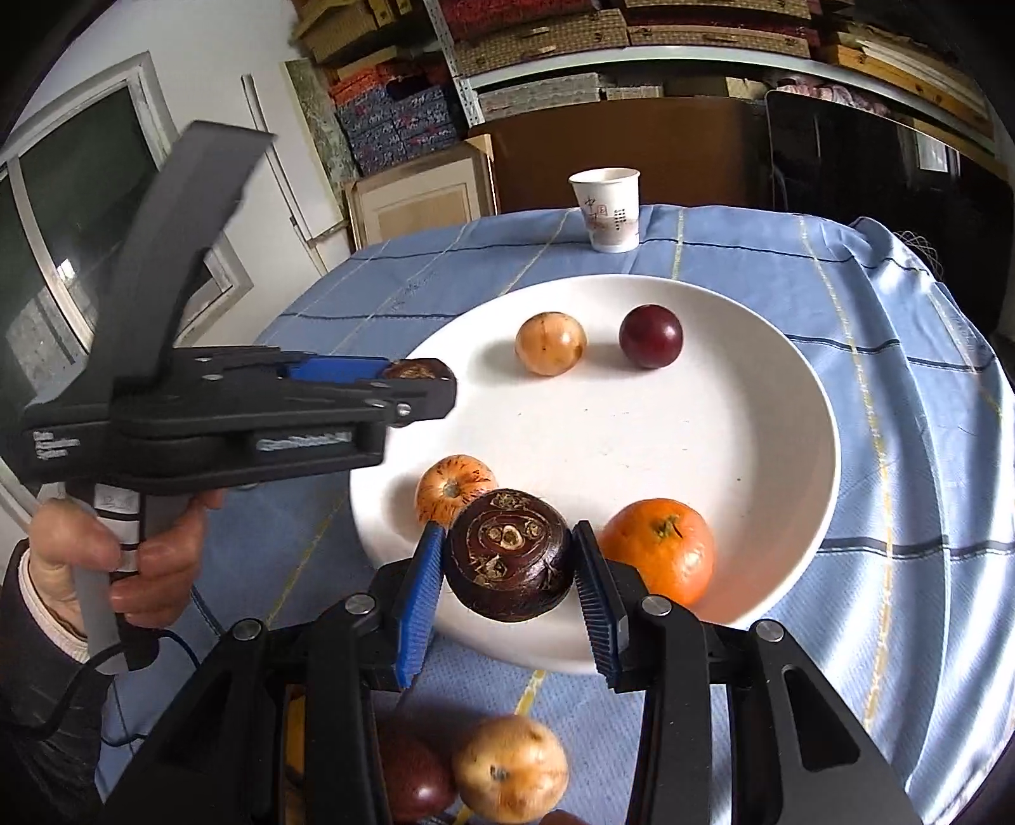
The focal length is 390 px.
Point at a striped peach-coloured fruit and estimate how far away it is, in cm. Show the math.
Pixel: (454, 486)
Edges: (417, 516), (481, 462)
Apparent size = √((481 - 417)² + (516 - 462)²) = 84 px
Actual size ≈ 3.8 cm
Depth = focal length · actual size / apparent size = 390 · 3.8 / 84 = 17.6 cm
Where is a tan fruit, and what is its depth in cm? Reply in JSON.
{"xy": [511, 768], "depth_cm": 9.5}
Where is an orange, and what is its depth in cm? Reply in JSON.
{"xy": [660, 549], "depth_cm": 11.9}
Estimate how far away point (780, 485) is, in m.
0.150
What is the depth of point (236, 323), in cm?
108.8
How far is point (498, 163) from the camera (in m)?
1.063
